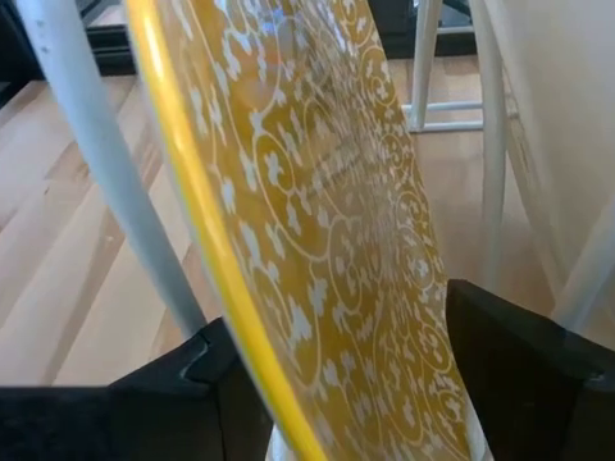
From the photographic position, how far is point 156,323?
22.1 cm

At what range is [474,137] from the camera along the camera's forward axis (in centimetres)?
28.2

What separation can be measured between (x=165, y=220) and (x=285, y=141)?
20.6cm

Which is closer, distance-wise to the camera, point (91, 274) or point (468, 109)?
point (91, 274)

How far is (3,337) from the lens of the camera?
0.23 metres

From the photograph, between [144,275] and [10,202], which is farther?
[10,202]

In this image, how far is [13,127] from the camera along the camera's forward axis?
0.38 meters

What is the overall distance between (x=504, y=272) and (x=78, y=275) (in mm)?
237

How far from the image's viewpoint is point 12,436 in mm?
37

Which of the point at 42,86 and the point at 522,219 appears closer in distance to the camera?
the point at 522,219

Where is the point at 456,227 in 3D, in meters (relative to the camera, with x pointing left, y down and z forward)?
(-0.085, -0.002, 0.231)

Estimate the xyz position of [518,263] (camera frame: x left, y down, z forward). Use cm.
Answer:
(-11.1, 1.7, 20.9)

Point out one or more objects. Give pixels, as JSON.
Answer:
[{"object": "yellow patterned plate", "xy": [318, 219]}]

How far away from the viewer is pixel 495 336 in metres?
0.08

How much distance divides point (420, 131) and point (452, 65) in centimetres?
10.1

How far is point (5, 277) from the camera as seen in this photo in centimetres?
25.9

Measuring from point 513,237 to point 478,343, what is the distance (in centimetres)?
15.8

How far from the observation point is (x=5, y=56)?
0.41 metres
